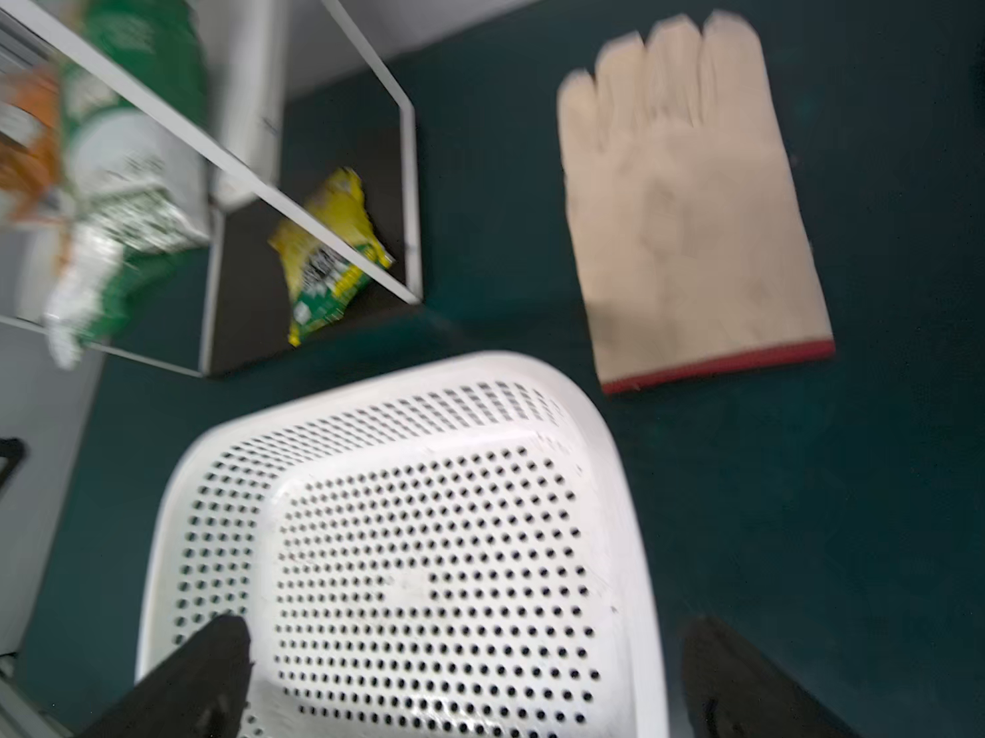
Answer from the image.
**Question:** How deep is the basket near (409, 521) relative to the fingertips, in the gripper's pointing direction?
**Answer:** About 20.2 cm.

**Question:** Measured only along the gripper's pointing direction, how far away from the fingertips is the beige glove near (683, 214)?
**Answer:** About 24.8 cm.

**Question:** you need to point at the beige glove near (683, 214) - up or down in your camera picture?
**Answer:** Up.

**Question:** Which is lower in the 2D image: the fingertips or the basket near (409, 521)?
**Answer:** The fingertips.

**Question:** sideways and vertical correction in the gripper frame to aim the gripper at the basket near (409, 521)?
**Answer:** 3.7 cm left / 15.0 cm down.

